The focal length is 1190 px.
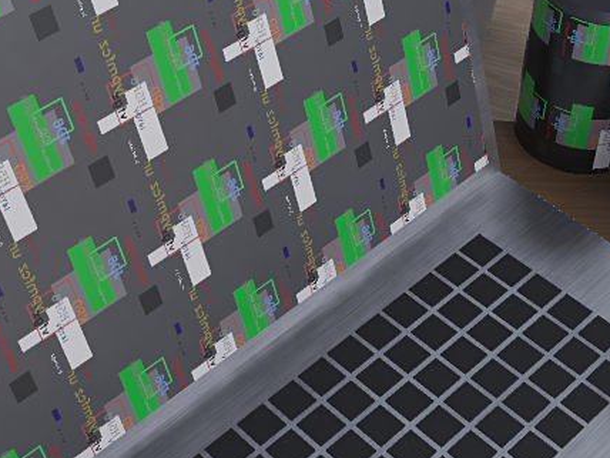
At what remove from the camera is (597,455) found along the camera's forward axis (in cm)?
52.3

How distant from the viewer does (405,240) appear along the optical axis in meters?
0.613

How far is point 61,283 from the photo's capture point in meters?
0.481

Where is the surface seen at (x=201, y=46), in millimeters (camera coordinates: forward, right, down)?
(494, -43, -76)

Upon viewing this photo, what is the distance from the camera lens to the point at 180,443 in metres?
0.530

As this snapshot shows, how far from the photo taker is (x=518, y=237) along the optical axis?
0.614m

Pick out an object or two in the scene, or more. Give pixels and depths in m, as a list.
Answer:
- can (595, 54): 0.598 m
- laptop (244, 278): 0.545 m

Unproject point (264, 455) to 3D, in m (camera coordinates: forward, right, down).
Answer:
(0.525, -0.018, 0.100)

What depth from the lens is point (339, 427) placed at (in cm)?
53.4

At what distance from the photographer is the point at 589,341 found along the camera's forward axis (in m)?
0.566

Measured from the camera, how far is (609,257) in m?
0.603
